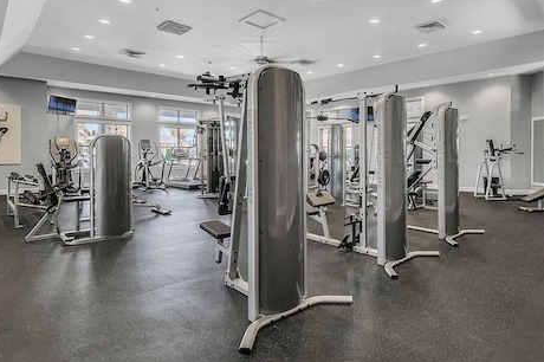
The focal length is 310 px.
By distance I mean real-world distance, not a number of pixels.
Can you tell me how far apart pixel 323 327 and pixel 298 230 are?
2.21 ft

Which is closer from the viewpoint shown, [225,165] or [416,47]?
[225,165]

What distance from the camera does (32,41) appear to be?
745 centimetres

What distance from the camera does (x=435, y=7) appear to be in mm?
5122

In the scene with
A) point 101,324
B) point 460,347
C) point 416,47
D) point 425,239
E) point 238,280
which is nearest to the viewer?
point 460,347

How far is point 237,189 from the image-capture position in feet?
8.11

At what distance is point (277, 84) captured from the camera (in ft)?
7.01

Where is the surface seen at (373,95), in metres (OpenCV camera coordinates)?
(1.21, -1.02, 3.55)

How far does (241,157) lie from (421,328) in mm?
1722

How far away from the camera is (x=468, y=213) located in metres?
5.90

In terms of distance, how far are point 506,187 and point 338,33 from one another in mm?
6295

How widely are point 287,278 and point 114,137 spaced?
338cm

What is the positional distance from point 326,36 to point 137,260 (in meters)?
5.81

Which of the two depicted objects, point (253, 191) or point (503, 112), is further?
point (503, 112)

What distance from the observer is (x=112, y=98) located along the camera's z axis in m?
11.0

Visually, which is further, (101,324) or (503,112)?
(503,112)

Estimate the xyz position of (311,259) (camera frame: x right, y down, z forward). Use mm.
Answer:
(460, 862, 3562)

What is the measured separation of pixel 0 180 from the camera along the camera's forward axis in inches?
363

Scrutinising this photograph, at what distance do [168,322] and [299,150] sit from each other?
60.8 inches

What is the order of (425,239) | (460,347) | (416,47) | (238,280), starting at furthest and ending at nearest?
1. (416,47)
2. (425,239)
3. (238,280)
4. (460,347)

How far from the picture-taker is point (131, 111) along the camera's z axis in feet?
37.4

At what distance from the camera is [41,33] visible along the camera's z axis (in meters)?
6.91

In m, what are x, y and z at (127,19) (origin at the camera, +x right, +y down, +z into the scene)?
(-2.77, -3.14, 6.05)
